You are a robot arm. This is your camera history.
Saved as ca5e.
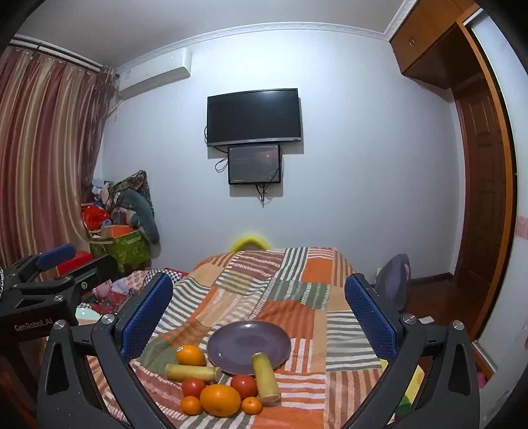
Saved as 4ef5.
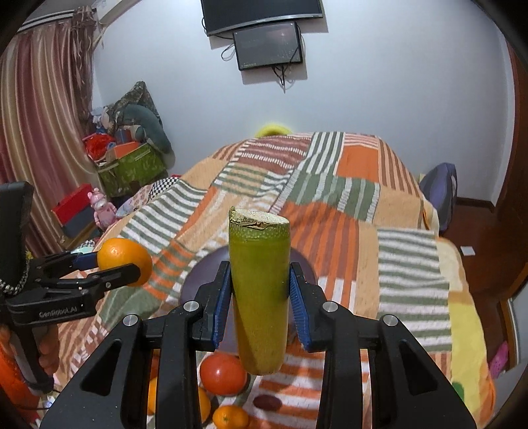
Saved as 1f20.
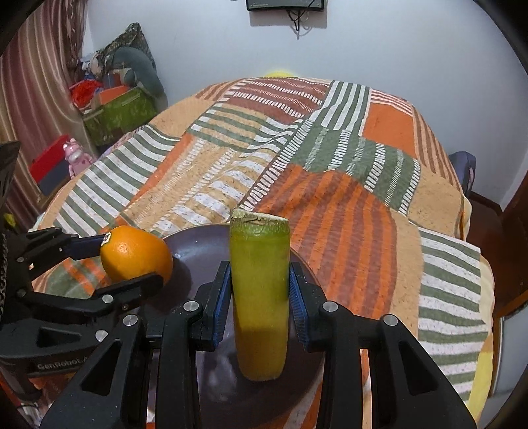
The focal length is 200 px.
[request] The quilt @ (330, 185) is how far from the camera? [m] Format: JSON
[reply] {"answer_m": 0.237}
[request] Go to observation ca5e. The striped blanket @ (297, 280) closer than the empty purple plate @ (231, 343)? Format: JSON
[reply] {"answer": false}
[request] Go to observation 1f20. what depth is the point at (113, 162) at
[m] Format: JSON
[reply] {"answer_m": 0.283}
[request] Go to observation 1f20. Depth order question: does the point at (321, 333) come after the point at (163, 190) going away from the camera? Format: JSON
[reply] {"answer": false}
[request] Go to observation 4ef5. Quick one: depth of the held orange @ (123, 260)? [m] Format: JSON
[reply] {"answer_m": 0.158}
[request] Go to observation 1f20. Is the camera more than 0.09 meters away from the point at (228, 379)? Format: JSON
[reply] {"answer": true}
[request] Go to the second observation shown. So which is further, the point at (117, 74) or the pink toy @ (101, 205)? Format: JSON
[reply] {"answer": "point at (117, 74)"}
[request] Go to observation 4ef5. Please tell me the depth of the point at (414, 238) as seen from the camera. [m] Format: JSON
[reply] {"answer_m": 0.286}
